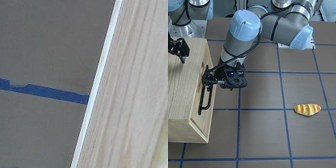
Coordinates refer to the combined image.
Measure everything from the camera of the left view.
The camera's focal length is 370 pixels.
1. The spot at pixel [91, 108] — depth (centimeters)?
Approximately 35.9 centimeters.
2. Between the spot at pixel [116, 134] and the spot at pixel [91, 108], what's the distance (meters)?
It's about 0.069 meters.
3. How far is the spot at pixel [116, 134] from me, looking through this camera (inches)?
I'd say 11.6 inches.
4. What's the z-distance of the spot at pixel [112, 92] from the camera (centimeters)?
Maybe 31.9 centimeters.
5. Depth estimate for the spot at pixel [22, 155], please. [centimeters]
About 35.9 centimeters.
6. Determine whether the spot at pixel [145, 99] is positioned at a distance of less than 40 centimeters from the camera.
yes
